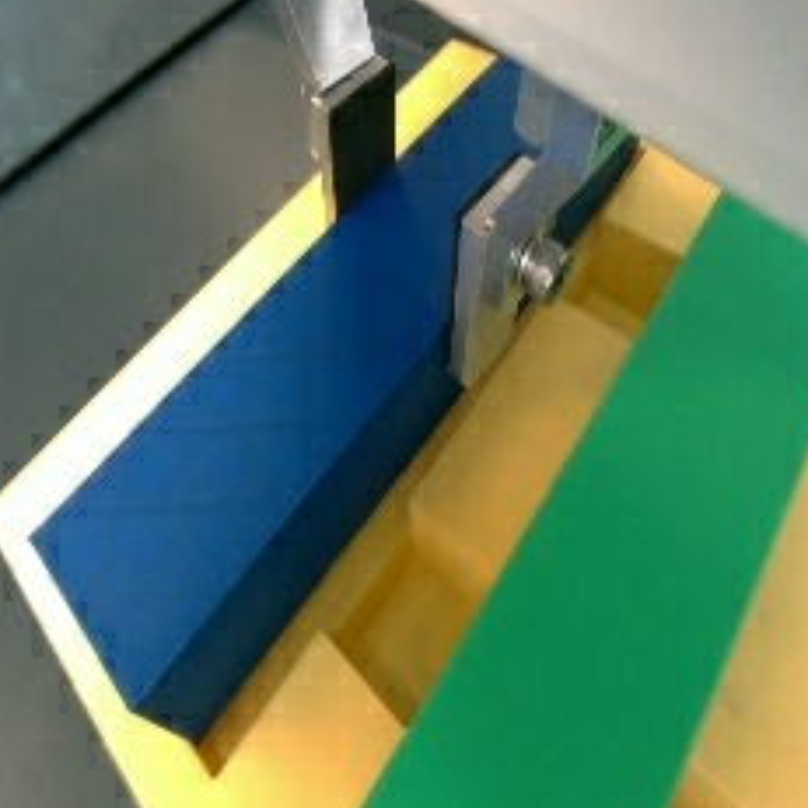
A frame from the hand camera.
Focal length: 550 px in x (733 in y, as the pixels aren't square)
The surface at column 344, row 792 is 53mm above the tabletop.
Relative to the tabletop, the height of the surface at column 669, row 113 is 139mm.
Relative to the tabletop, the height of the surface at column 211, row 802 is 53mm.
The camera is 179mm above the tabletop.
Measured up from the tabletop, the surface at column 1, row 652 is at 0mm.
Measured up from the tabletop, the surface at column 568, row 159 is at 107mm.
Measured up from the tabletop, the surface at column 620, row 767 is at 80mm.
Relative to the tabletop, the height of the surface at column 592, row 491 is 80mm.
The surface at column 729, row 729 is 54mm above the tabletop.
